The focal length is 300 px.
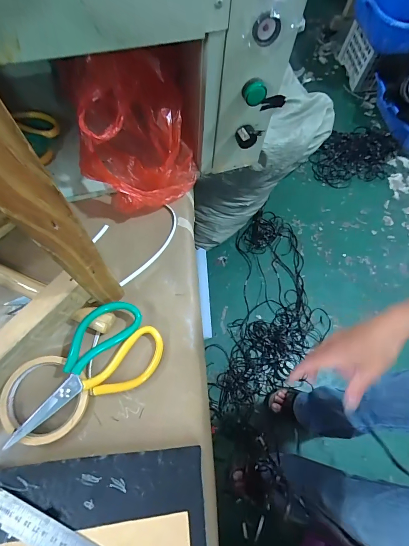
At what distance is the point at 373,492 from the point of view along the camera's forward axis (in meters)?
0.502

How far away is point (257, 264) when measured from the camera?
1187mm

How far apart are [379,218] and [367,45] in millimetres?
828

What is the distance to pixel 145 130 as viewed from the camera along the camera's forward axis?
0.420 meters

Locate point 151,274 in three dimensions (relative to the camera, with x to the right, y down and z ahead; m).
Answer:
(-0.074, 0.002, 0.415)

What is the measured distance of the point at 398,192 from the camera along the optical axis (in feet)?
4.390

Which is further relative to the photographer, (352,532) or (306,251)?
(306,251)

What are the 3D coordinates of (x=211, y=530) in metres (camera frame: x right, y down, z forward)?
(0.008, 0.280, 0.322)

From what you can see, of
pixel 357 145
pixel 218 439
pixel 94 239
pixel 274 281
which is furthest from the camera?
pixel 357 145

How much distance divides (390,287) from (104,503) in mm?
1204

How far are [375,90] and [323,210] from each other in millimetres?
748

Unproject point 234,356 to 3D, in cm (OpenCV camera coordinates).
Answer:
(10.5, 29.6, 104.6)

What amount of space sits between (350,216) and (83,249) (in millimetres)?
1277

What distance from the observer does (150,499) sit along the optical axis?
299 mm

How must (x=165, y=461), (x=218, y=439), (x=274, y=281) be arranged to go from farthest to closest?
(x=274, y=281) → (x=218, y=439) → (x=165, y=461)

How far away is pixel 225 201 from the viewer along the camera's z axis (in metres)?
1.053

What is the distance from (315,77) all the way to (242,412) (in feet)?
5.550

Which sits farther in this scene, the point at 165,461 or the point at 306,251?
the point at 306,251

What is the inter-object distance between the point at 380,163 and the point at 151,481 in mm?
1542

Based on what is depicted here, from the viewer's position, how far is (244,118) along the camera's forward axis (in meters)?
0.408

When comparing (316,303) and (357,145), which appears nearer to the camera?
(316,303)

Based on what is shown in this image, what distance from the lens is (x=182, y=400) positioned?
1.169 feet

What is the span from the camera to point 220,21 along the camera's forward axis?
28.9 centimetres
